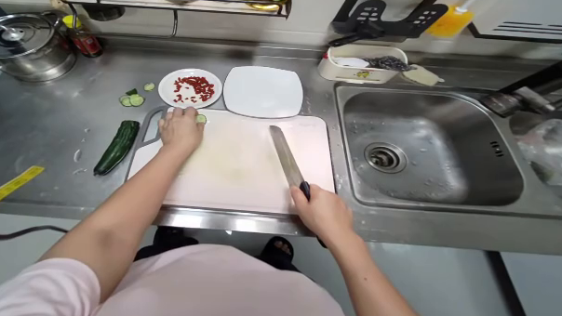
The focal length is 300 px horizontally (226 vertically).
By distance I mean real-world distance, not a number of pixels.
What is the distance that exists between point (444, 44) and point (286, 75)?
393 mm

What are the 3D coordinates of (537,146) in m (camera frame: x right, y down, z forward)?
(0.617, -0.059, 0.894)

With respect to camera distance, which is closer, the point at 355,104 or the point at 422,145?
the point at 355,104

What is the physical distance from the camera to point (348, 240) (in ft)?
1.590

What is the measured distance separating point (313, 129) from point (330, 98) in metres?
0.137

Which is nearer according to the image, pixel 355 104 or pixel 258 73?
pixel 258 73

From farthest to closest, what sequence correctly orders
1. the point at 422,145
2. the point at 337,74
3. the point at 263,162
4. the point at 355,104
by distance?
the point at 422,145 > the point at 355,104 > the point at 337,74 > the point at 263,162

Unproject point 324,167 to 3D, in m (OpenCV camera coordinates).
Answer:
(0.081, 0.018, 0.650)

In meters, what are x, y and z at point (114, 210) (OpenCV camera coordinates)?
(-0.200, 0.084, 0.358)

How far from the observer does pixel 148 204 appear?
40.7 cm

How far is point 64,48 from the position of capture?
1.791 ft

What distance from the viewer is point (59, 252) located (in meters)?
0.294

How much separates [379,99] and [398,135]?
184 millimetres

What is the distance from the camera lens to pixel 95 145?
56.6 centimetres

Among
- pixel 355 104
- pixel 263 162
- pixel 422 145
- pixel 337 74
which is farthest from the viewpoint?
pixel 422 145

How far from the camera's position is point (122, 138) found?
0.549 metres

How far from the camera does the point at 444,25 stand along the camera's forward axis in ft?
1.991

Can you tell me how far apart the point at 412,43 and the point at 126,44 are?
715 mm

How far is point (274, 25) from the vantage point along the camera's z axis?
64.6 centimetres

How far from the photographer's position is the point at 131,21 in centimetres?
55.7

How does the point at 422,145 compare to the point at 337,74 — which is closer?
the point at 337,74

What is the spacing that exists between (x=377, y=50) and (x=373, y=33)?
140 millimetres

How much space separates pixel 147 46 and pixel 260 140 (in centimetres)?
44.6
